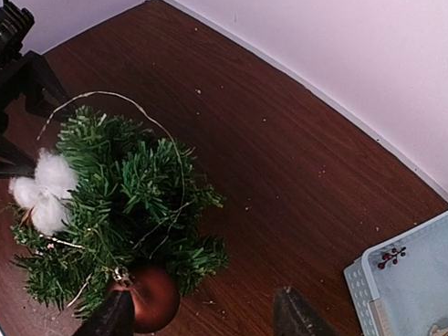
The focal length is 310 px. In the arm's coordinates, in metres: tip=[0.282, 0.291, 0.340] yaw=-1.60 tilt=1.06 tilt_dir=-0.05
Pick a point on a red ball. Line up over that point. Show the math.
Red ball: at (152, 288)
Spot straight below the gripper: (197, 333)
Gap right in the picture ≈ -0.028 m
Gap up in the picture ≈ 0.020 m
Picture right, in the arm's axes = (cos(yaw), sin(yaw)) = (cos(-1.60), sin(-1.60)) = (-0.029, -1.000)
Picture up, in the arm's axes = (-sin(yaw), cos(yaw)) = (1.000, -0.029)
Move = gap right · picture right + gap up · picture up = -0.028 · (-0.029, -1.000) + 0.020 · (1.000, -0.029) = (0.021, 0.027) m
Target = tip + move = (0.282, 0.291) + (0.021, 0.027) = (0.303, 0.318) m
Distance to move = √(0.021² + 0.027²) = 0.034 m
Lined up before moving (within 0.02 m)? 0.034 ≥ 0.02, so no
